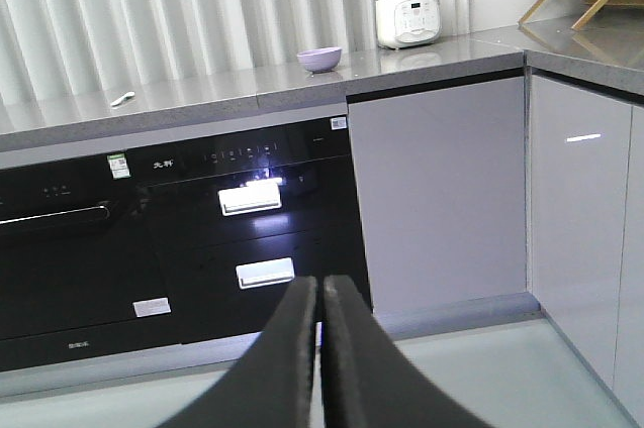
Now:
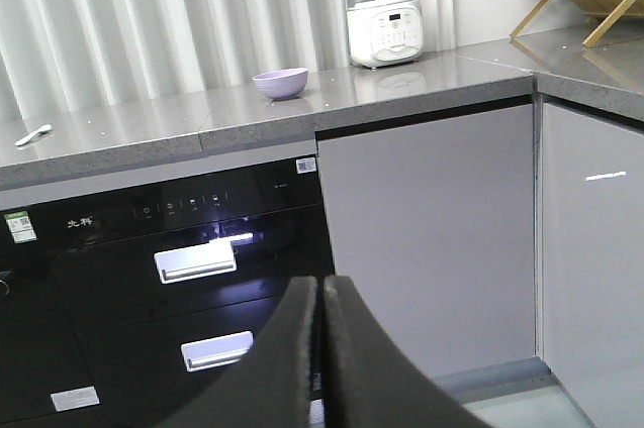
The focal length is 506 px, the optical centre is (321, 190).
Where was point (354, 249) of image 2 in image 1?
[375, 194]
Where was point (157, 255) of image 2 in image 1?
[220, 192]
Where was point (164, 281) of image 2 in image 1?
[225, 213]
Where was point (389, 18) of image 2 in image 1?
[411, 6]
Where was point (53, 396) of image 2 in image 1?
[135, 304]
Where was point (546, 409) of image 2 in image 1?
[534, 334]
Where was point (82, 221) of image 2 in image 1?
[165, 163]
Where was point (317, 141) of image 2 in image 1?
[348, 104]
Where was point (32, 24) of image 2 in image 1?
[113, 11]
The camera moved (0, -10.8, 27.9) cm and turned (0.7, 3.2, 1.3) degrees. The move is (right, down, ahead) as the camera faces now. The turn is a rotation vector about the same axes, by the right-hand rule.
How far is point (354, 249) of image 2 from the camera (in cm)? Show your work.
Match in image 1: (375, 194)
Lens distortion: small
Corrected for the turn = (375, 194) rotated by (-0.7, -3.2, -1.3) degrees = (347, 199)
Disparity in y = 199 − 249 = -50 px
Pixels from centre = 199 − 190 = 9 px
Depth = (focal length × move down − pixels from centre × move ahead) / disparity = (506 × (-10.8) − 9 × 27.9) / (-50) = (-5464.8 − 251.1) / (-50) = -5715.9 / (-50) = 114.3 cm
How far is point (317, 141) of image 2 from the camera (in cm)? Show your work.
Match in image 1: (348, 104)
Lens distortion: small
Corrected for the turn = (348, 104) rotated by (-0.7, -3.2, -1.3) degrees = (318, 110)
Disparity in y = 110 − 141 = -31 px
Pixels from centre = 110 − 190 = -80 px
Depth = (focal length × move down − pixels from centre × move ahead) / disparity = (506 × (-10.8) − (-80) × 27.9) / (-31) = (-5464.8 − (-2232)) / (-31) = -3232.8 / (-31) = 104.3 cm
